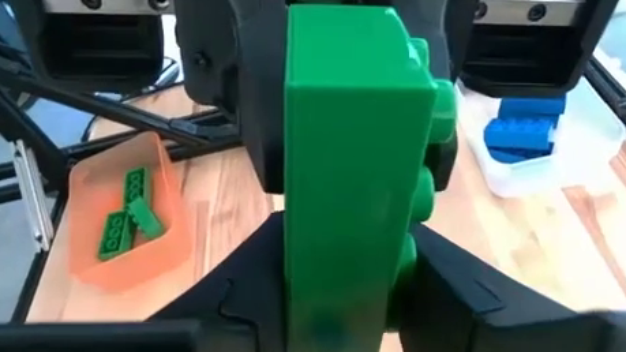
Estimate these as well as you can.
* **more distant: the surface at <512, 11> or the surface at <516, 180>:** the surface at <516, 180>
* **the surface at <56, 250> observed depth:** 57.9 centimeters
* **lens-to-surface at <464, 315> distance:** 6.3 centimeters
* **the surface at <532, 89> depth (from camera):** 16.4 centimeters
* **depth reading for the surface at <363, 280>:** 8.2 centimeters
* **distance between the surface at <363, 280> and the surface at <512, 11>:** 11.5 centimeters
* **measured depth of the surface at <450, 334>:** 6.8 centimeters
